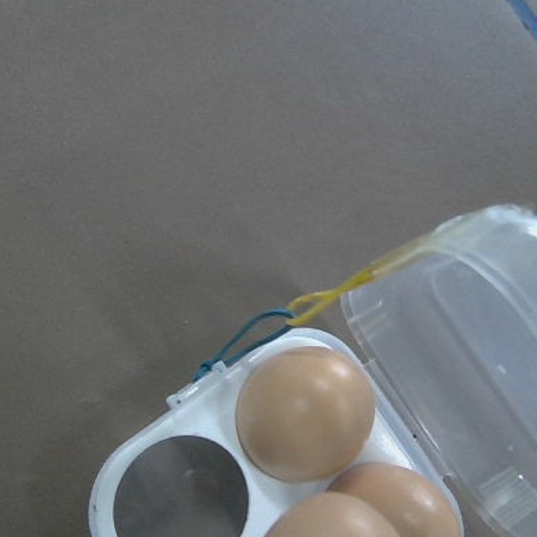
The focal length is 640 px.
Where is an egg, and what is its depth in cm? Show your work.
Pixel: (306, 405)
Endpoints: (236, 414), (374, 414)
Span in the image = 374 - 236 = 138 px
Real span ≈ 4.3 cm
Distance = focal length * real span / span in the image = 640 * 4.3 / 138 = 19.9 cm
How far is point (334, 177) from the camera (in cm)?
27.5
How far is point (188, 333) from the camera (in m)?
0.240
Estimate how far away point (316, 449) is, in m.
0.194
